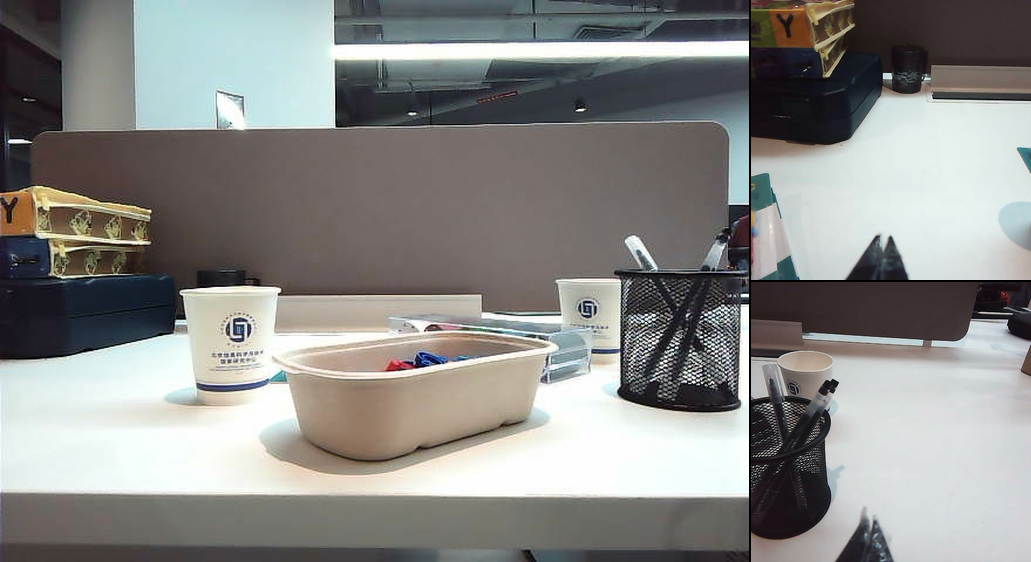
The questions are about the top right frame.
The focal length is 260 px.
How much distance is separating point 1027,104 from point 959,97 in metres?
0.15

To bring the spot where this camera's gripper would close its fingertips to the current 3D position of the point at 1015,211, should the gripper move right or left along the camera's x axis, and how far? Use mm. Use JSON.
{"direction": "right", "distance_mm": 150}

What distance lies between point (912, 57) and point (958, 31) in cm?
14.4

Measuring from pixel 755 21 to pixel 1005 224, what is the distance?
16.57 inches

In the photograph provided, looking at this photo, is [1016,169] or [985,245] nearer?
[985,245]

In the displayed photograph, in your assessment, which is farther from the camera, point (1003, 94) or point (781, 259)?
point (1003, 94)

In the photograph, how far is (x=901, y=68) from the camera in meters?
0.62

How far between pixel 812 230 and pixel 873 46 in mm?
512

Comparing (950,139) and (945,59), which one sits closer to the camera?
(950,139)

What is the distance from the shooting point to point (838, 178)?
366mm

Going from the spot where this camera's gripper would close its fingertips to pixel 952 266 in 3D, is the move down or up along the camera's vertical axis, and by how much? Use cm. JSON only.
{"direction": "down", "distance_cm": 8.2}

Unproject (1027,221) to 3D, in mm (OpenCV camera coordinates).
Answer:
(154, 93, 292)

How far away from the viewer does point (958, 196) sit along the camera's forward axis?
1.080ft

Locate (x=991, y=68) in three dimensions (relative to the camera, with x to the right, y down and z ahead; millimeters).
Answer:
(253, -181, 658)

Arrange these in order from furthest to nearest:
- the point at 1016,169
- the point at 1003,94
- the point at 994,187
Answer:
1. the point at 1003,94
2. the point at 1016,169
3. the point at 994,187

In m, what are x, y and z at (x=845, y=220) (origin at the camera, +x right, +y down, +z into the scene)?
(-0.051, 0.090, 0.302)

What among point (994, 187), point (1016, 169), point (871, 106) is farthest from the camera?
point (871, 106)

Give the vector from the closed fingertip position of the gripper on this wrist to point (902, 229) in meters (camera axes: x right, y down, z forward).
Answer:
(0.015, 0.059, 0.192)

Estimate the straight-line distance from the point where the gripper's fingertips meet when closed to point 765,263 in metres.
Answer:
0.17

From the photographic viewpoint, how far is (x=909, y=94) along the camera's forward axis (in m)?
0.65

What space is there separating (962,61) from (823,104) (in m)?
0.43

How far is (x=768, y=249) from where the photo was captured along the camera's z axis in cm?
23.6

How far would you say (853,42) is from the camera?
0.68m

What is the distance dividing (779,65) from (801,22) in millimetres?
87

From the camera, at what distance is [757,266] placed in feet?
0.72

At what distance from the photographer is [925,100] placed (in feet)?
2.00

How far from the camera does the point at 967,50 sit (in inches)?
26.23
